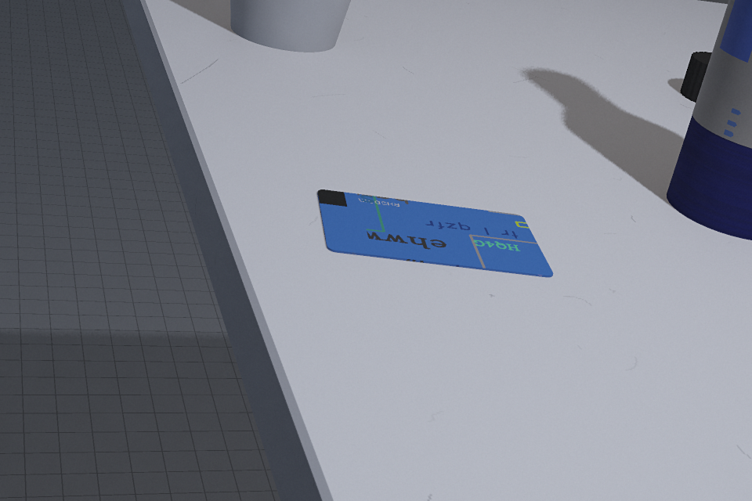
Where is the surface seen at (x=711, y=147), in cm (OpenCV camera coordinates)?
(14.4, -4.4, 50.4)

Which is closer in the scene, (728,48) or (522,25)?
(728,48)

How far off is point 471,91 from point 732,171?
0.17m

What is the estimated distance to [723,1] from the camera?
5.04 m

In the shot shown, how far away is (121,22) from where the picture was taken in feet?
12.21

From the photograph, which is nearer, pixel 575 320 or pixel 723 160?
pixel 575 320

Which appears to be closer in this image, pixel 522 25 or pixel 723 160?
pixel 723 160

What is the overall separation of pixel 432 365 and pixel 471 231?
0.11 meters

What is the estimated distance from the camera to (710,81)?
0.51 m

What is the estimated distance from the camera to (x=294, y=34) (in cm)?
62.6

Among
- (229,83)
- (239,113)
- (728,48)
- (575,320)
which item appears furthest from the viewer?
(229,83)

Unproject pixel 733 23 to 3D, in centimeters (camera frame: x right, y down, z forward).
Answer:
(15.0, -9.5, 49.1)

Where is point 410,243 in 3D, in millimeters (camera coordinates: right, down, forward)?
(13, -2, 437)

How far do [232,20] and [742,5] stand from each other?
0.919 ft

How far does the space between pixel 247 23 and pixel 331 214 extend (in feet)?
0.71

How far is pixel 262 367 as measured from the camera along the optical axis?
1.182ft

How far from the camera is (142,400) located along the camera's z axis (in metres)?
1.90

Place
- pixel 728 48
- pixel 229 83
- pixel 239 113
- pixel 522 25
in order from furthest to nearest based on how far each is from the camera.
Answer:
pixel 522 25, pixel 229 83, pixel 239 113, pixel 728 48

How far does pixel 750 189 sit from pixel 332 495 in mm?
281

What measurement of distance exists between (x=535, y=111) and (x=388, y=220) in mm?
193

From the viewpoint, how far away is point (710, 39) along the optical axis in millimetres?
856

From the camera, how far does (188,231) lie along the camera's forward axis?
2482 millimetres

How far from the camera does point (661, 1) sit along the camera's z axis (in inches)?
37.43
